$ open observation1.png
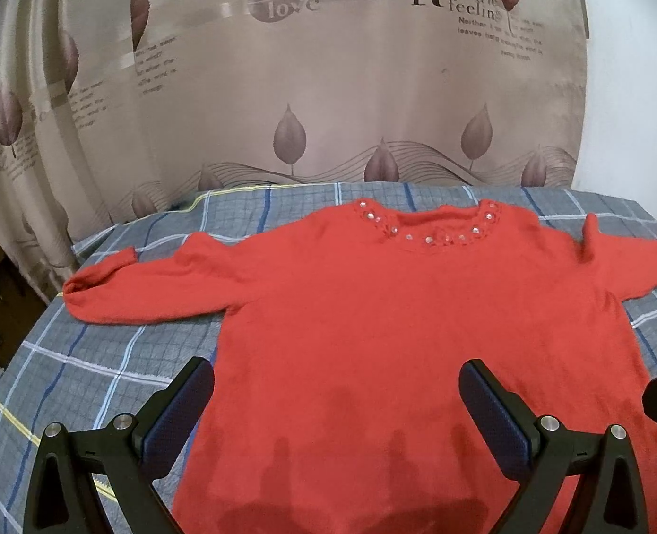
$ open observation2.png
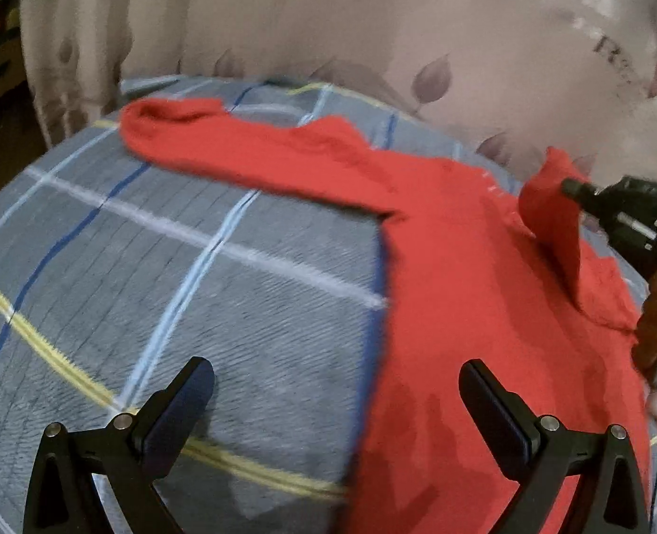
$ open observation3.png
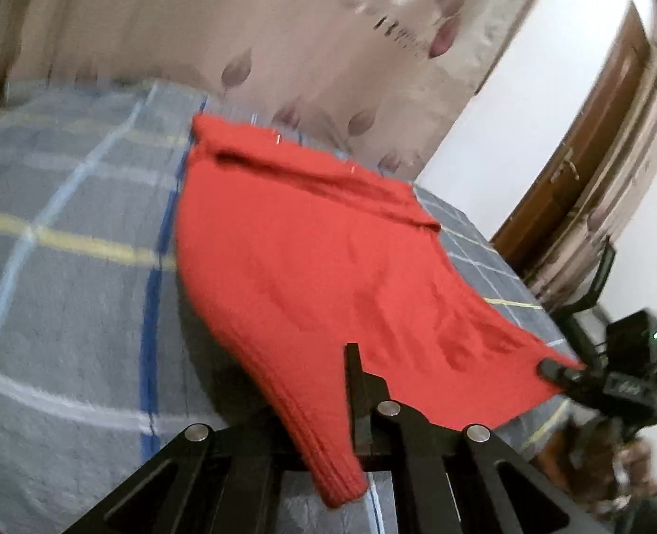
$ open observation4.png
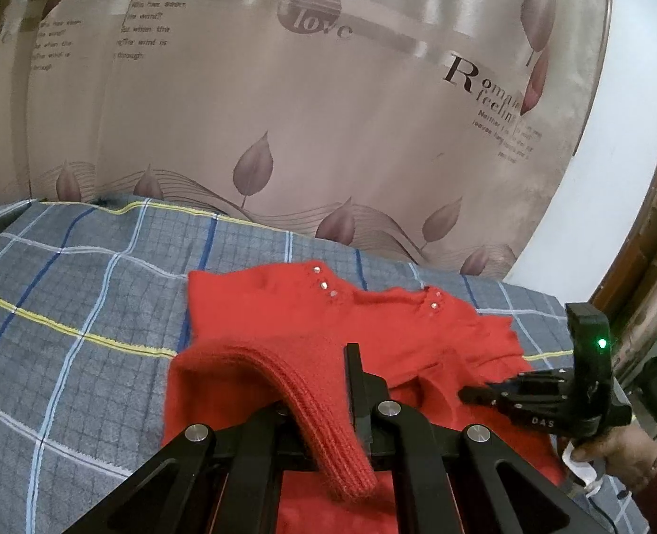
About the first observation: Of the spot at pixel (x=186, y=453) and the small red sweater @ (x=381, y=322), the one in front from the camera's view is the spot at pixel (x=186, y=453).
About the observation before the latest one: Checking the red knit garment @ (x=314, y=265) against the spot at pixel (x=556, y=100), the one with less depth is the red knit garment @ (x=314, y=265).
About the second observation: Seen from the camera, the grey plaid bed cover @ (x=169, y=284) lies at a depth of 141 mm.
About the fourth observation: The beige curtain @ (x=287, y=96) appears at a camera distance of 311 mm.
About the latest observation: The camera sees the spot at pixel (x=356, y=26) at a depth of 260 mm.
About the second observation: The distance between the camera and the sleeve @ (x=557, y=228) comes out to 204 mm.
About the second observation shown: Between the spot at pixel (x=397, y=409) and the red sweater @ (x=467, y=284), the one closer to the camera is the spot at pixel (x=397, y=409).
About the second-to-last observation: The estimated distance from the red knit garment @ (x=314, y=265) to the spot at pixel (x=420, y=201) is 500 mm.
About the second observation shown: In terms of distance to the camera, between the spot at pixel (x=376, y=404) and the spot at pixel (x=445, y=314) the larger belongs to the spot at pixel (x=445, y=314).
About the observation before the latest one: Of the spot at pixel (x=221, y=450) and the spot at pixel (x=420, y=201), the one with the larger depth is the spot at pixel (x=420, y=201).
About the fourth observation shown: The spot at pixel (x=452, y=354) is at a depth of 281 mm.
